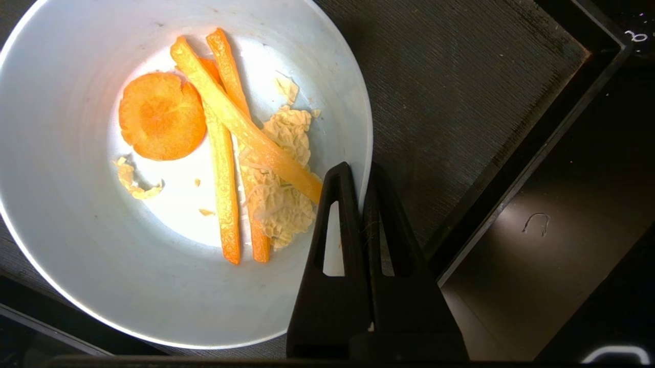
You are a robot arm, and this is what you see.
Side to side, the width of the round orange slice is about 1.4 inches.
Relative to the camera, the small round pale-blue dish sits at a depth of 5.2 inches.
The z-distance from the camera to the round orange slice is 5.6 inches.
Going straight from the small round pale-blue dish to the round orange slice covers 2.3 inches.
